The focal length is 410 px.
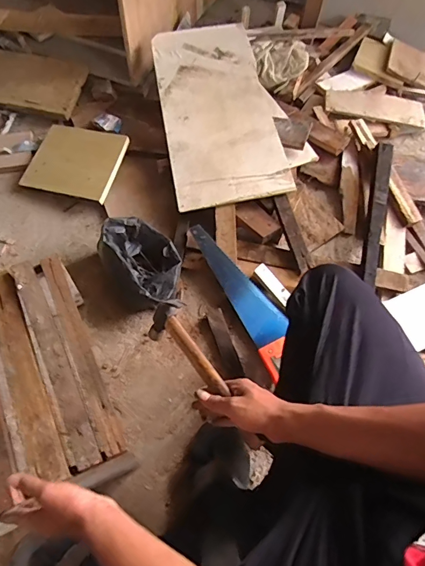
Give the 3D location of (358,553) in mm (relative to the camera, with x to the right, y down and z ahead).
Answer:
(137, 255, 382)

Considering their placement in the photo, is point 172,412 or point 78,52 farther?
point 78,52

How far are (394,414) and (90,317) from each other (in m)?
0.610

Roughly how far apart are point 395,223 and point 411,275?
13.3 centimetres

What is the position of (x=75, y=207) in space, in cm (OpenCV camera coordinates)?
(-33.0, -18.4, 98.0)

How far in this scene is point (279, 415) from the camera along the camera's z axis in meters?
0.498

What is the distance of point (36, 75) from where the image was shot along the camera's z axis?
1131mm

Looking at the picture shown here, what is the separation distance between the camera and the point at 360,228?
95.7cm

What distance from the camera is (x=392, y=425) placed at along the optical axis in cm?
43.8

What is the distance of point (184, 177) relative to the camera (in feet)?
3.114

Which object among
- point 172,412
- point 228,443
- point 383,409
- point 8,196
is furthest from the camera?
point 8,196

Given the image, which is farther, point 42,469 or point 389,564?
point 42,469

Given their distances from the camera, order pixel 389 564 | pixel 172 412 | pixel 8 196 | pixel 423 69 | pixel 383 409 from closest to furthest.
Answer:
1. pixel 389 564
2. pixel 383 409
3. pixel 172 412
4. pixel 8 196
5. pixel 423 69

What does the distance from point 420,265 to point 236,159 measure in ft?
1.655

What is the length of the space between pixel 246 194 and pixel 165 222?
0.197 metres

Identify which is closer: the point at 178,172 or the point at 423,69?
the point at 178,172

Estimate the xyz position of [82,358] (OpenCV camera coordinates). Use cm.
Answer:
(-20.2, 11.7, 63.0)

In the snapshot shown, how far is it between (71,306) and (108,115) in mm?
636

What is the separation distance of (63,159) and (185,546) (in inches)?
34.34

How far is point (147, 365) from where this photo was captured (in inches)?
31.31

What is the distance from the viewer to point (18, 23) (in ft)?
4.106

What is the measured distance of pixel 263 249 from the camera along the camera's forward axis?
913 mm

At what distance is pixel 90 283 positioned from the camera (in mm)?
855
